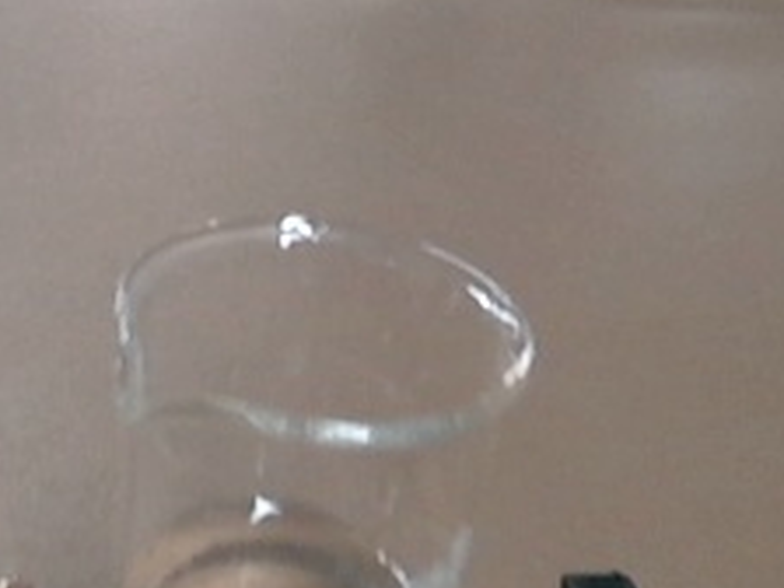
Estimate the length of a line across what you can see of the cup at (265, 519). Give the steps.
Physical size ≈ 5.5 cm
Edge pixels: (127, 485), (463, 569)
Apparent size = √((463 − 127)² + (569 − 485)²) = 346 px
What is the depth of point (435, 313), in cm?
29.0
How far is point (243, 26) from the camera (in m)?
0.460
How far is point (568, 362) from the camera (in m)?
0.276
